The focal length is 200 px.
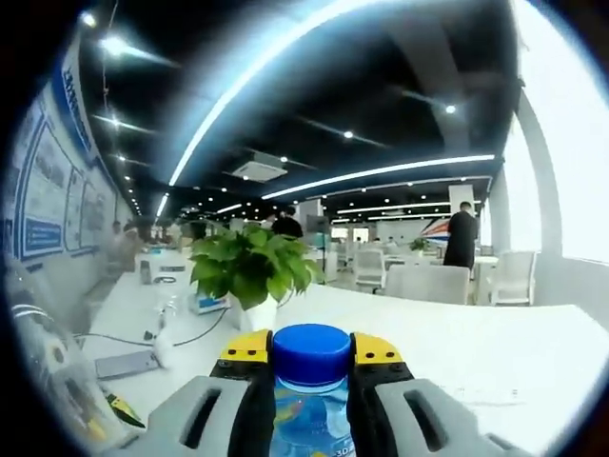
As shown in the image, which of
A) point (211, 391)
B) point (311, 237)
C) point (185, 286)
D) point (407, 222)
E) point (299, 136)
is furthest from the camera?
point (407, 222)

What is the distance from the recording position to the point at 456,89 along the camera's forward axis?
62.74 inches

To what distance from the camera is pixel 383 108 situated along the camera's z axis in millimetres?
2291

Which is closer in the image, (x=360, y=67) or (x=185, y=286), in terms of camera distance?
(x=185, y=286)

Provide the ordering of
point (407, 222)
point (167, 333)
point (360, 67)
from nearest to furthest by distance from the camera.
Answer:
point (167, 333) → point (360, 67) → point (407, 222)

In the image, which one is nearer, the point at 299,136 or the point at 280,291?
the point at 280,291

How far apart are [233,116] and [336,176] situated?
2489mm

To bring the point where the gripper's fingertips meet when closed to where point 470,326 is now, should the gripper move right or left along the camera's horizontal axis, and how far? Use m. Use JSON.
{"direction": "right", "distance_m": 0.502}

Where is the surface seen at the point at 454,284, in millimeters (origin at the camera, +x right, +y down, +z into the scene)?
(672, 238, 762)

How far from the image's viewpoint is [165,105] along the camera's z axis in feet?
5.914

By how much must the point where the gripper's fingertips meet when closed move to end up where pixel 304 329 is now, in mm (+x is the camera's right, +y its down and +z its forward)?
(-16, -2, -24)

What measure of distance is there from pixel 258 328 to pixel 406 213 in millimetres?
5003

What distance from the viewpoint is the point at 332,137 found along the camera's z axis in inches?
121.22

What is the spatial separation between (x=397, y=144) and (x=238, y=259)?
3488 mm

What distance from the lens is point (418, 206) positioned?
4.667m

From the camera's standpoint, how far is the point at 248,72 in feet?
4.643

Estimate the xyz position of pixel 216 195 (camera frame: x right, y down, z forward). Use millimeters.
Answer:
(-2683, -1071, 5121)

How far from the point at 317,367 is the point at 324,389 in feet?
0.057

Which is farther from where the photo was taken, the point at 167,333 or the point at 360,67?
the point at 360,67

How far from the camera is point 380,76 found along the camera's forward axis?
69.07 inches

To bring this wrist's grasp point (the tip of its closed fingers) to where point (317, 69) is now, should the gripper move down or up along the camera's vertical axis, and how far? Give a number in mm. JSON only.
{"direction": "up", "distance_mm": 1934}

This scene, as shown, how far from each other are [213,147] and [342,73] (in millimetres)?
2585

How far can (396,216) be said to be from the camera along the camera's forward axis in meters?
4.827

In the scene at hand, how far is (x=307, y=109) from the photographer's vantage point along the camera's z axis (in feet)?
8.093

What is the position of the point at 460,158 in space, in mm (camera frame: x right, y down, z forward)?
(2872, -1469, 2948)

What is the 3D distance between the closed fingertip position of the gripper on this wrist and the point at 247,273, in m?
0.377

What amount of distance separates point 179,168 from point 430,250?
17.446 feet
